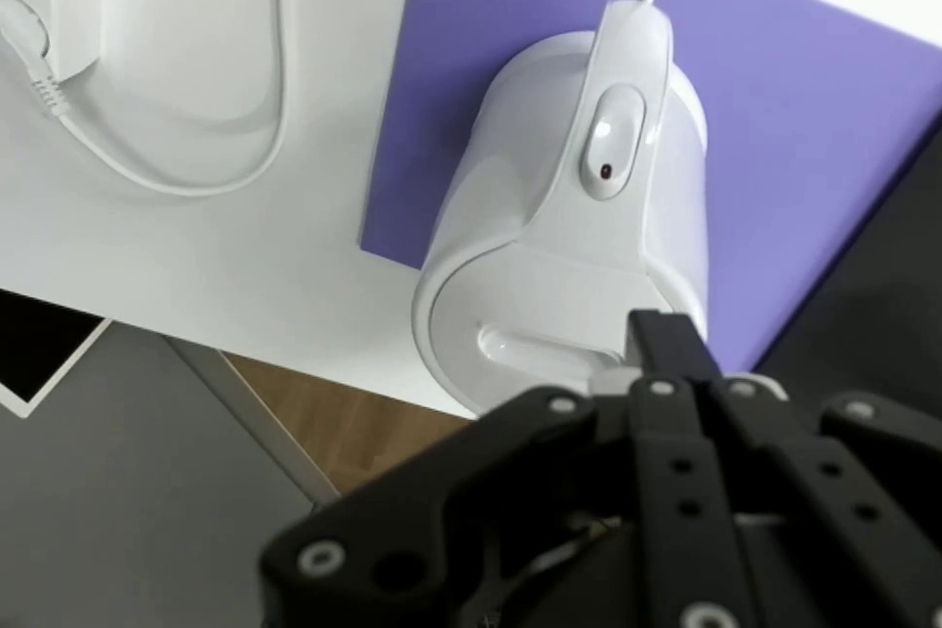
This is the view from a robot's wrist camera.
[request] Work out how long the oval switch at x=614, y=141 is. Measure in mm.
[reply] 40 millimeters
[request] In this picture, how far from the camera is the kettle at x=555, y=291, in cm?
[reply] 27.3 centimeters
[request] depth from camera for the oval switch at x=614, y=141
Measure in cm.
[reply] 24.3 centimeters
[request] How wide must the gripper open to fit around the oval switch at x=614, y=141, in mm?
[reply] 17 millimeters
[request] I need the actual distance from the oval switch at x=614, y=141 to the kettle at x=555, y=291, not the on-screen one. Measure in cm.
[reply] 6.3 centimeters
